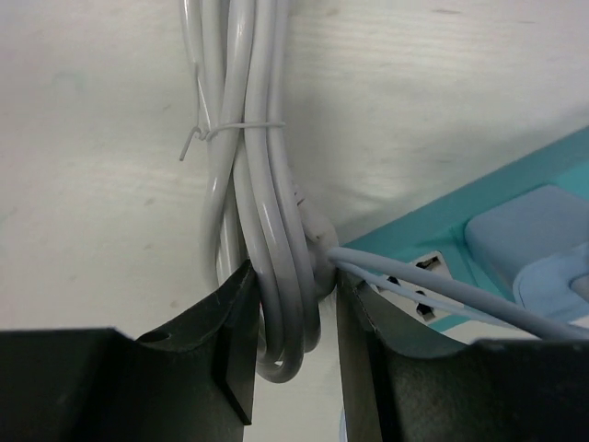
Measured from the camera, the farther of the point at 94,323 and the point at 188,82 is the point at 94,323.
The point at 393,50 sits 15.5 cm from the camera.
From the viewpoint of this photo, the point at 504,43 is 15.4 cm away.
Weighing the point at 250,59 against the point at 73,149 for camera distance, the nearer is the point at 250,59.
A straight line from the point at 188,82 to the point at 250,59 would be 4.8 cm long.
